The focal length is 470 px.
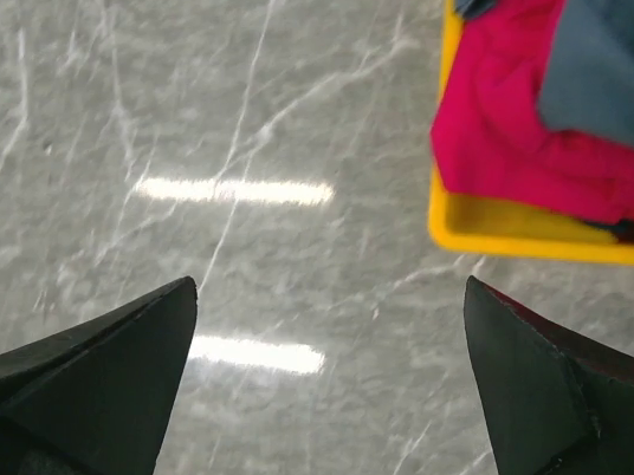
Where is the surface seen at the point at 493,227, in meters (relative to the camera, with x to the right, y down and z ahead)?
(0.138, -0.008, 0.355)

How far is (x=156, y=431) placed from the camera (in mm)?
122

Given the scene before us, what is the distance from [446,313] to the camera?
37.8cm

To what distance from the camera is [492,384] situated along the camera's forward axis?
0.386 ft

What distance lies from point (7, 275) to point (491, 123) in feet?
1.614

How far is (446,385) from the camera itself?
379mm

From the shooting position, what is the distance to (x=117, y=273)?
46.1cm

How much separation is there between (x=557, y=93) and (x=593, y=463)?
24.0 centimetres

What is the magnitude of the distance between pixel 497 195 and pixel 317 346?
7.90 inches

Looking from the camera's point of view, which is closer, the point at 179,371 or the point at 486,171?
the point at 179,371

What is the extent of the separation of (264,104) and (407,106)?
0.418 feet

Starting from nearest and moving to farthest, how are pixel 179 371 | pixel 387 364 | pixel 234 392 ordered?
pixel 179 371, pixel 387 364, pixel 234 392

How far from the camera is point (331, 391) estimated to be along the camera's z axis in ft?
1.332

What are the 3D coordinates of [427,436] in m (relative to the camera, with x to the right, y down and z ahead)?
(0.093, 0.167, 0.384)

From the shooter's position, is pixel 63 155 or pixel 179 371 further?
pixel 63 155

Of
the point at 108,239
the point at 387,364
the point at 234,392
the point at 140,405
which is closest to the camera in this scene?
the point at 140,405

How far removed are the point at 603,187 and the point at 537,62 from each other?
0.093 metres

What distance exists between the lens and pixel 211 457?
43.8 cm

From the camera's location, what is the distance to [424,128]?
0.380 meters

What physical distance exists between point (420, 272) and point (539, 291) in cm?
9.5

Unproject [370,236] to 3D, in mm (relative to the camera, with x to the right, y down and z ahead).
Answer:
(46, 0, 394)

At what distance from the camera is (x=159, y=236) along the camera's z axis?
44.8 centimetres

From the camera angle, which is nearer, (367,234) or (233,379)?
(367,234)
